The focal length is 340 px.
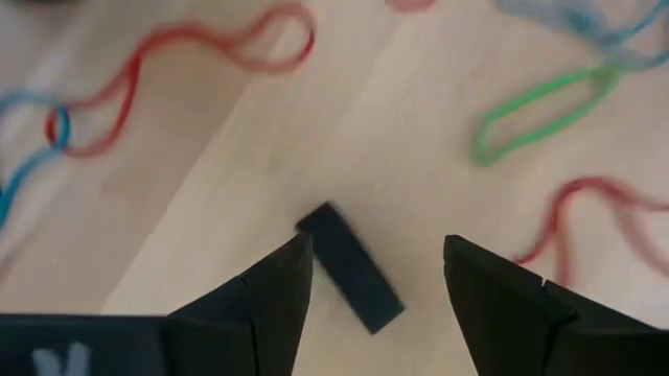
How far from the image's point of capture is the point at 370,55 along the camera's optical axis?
0.169 m

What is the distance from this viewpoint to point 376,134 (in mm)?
165

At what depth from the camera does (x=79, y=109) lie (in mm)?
164

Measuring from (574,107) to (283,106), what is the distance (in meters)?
0.145

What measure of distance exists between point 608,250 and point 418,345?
0.337ft

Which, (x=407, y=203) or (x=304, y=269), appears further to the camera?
(x=407, y=203)

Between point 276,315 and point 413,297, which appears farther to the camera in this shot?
point 413,297

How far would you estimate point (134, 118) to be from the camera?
16.4cm

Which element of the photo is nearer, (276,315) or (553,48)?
(276,315)

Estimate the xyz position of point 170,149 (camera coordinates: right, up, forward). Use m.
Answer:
(-0.081, 0.020, 0.163)

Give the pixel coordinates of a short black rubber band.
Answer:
[349,269]

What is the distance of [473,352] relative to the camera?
0.284ft

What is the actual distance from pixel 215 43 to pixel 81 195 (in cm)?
9.8

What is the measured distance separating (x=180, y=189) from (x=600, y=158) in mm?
206

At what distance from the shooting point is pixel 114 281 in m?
0.157

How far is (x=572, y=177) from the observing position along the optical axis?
0.164 metres

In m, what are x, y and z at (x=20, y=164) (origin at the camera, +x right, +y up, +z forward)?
(-0.152, 0.013, 0.161)

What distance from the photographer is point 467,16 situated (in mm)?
172
